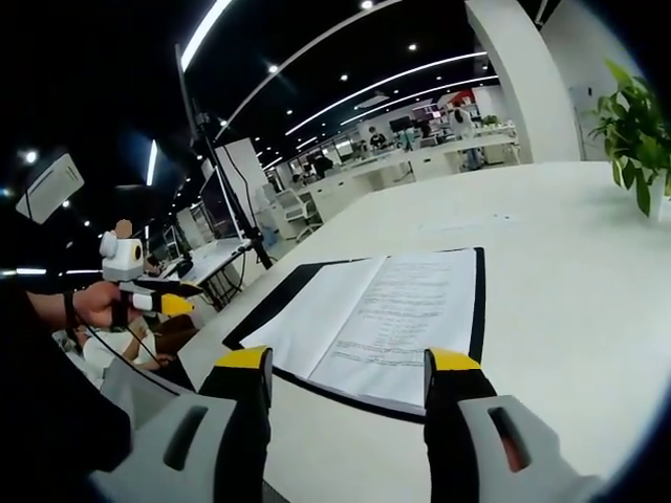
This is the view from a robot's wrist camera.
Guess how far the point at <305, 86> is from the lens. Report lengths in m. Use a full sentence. The camera is separated from the point at <305, 86> by 3.541 m.
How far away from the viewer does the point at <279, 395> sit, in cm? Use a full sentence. The point at <279, 395> sits 25.2 cm from the camera.
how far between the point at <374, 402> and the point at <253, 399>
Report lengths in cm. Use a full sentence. The point at <374, 402> and the point at <253, 399> sit about 18.2 cm from each other.
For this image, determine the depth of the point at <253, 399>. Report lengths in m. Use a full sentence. The distance between the lens and the point at <253, 399> is 0.063 m.
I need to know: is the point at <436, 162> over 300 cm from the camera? No
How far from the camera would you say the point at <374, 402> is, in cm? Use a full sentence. The z-distance from the camera to the point at <374, 402> is 19.7 cm.
